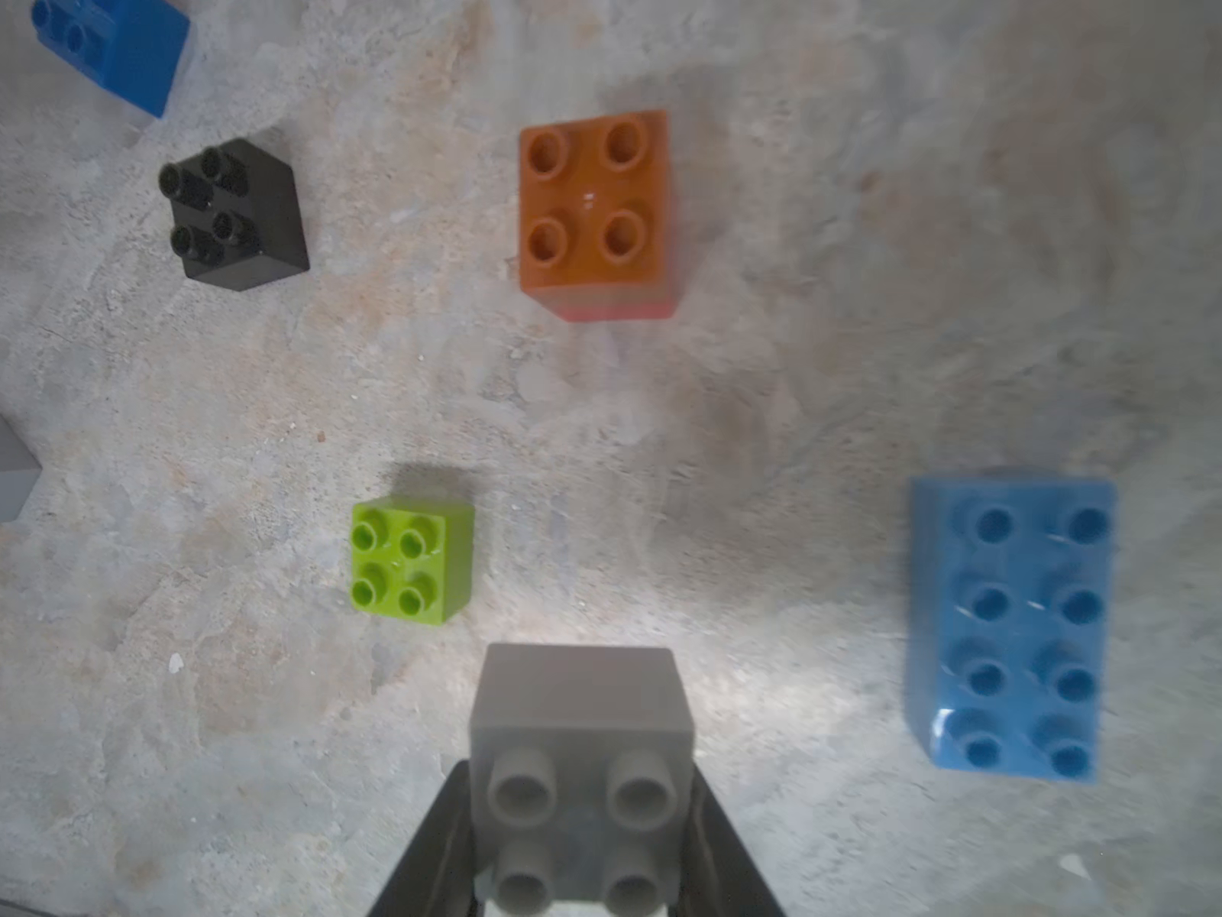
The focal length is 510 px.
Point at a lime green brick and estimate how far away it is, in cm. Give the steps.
Location: (412, 536)
Endpoints: (352, 554), (471, 566)
Apparent size = √((471 - 352)² + (566 - 554)²) = 120 px
Real size ≈ 3.7 cm
Depth = focal length · real size / apparent size = 510 · 3.7 / 120 = 15.7 cm
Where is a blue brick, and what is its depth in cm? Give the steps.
Location: (1013, 539)
Endpoints: (1000, 772), (1014, 477)
Apparent size = √((1014 - 1000)² + (772 - 477)²) = 295 px
Real size ≈ 6.5 cm
Depth = focal length · real size / apparent size = 510 · 6.5 / 295 = 11.2 cm
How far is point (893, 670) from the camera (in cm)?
14.3
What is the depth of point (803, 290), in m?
0.137
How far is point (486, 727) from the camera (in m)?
0.074
